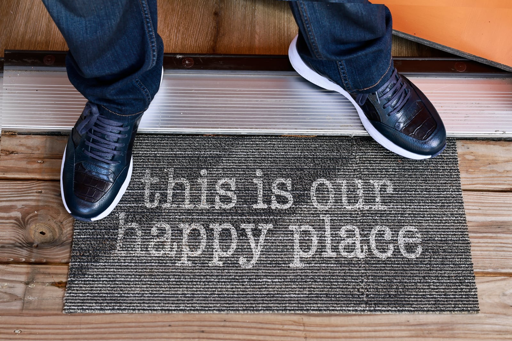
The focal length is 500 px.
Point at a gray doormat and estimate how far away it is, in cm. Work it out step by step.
Pixel: (276, 230)
Edge pixels: (74, 240), (467, 227)
Apparent size = √((467 − 74)² + (240 − 227)²) = 393 px
Physical size ≈ 64.3 cm
Depth = focal length × physical size / apparent size = 500 × 64.3 / 393 = 81.8 cm
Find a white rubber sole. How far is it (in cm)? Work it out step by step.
Pixel: (117, 196)
Edge pixels: (74, 217), (162, 68)
Apparent size = √((162 − 74)² + (217 − 68)²) = 173 px
Physical size ≈ 28.1 cm
Depth = focal length × physical size / apparent size = 500 × 28.1 / 173 = 81.2 cm
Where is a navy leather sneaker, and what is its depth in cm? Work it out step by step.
Pixel: (389, 112)
Edge pixels: (288, 53), (445, 144)
Apparent size = √((445 − 288)² + (144 − 53)²) = 181 px
Physical size ≈ 29.7 cm
Depth = focal length × physical size / apparent size = 500 × 29.7 / 181 = 82.0 cm
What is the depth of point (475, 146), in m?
0.863
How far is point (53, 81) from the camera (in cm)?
87.6
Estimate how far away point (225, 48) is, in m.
0.929
